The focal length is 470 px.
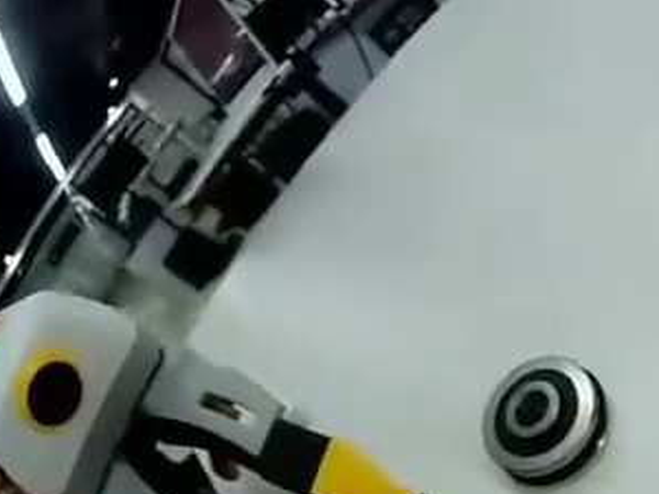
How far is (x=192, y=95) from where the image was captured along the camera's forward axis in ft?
15.60

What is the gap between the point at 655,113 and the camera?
0.20m

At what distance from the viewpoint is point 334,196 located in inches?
18.23

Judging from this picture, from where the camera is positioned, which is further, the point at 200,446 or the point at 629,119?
the point at 629,119

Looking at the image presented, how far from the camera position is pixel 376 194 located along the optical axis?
38.7 cm

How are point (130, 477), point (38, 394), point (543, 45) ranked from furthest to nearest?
1. point (543, 45)
2. point (130, 477)
3. point (38, 394)

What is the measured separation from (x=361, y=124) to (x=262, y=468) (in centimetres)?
48.6

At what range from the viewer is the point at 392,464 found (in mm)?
190

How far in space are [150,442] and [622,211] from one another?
9.01 inches

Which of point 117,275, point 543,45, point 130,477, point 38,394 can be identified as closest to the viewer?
point 38,394

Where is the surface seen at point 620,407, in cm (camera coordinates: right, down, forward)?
(9.7, 5.2, 12.7)

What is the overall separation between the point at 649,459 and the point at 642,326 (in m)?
0.05

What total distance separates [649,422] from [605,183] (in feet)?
0.41

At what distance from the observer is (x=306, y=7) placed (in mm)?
2415

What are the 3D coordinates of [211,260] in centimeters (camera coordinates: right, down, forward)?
(-93.8, 9.0, 363.2)

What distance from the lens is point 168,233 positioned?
3.54 m

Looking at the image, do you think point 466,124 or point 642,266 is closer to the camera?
point 642,266

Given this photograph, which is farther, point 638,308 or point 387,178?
point 387,178

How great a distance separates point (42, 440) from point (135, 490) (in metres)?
0.04

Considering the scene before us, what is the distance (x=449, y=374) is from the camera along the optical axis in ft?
0.66

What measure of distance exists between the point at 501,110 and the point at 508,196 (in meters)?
0.11

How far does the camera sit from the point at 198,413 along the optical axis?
15.5cm

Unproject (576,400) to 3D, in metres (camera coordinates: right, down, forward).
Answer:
(0.077, 0.047, 0.125)
